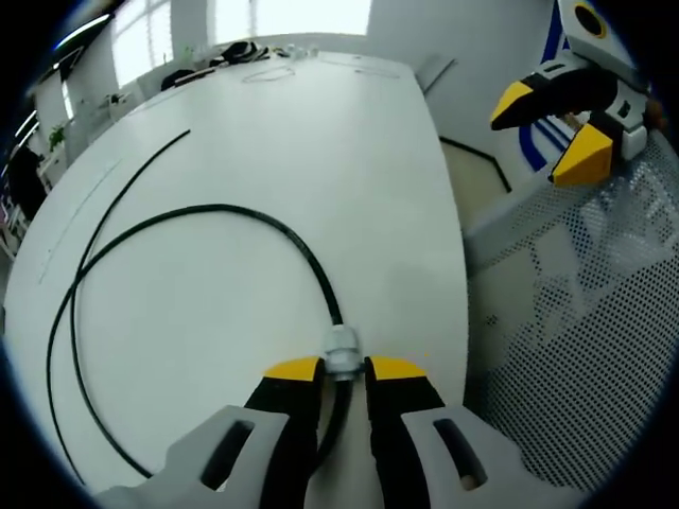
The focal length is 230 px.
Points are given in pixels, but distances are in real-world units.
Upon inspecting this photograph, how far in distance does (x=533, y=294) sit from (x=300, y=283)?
0.17 metres

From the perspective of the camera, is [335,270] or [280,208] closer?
[335,270]

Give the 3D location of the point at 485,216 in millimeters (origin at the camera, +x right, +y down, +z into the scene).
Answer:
(134, -37, 178)

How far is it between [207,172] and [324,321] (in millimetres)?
211

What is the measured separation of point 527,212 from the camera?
0.446 feet

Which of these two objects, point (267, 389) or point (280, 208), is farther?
point (280, 208)

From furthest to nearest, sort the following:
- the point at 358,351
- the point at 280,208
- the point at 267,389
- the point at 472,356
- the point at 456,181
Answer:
the point at 456,181, the point at 280,208, the point at 472,356, the point at 358,351, the point at 267,389

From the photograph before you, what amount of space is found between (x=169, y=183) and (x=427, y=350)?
30.7 cm

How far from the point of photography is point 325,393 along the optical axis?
111mm

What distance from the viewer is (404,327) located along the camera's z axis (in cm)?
13.9

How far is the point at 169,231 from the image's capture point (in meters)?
0.16

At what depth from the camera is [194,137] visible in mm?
261

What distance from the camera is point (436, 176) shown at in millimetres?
240

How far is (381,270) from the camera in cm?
16.1

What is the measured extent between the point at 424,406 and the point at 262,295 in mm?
117

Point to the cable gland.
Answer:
(341,349)

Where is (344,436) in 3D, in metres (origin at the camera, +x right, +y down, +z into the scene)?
(0.001, 0.103, 0.097)

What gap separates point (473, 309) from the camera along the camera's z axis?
0.16 m
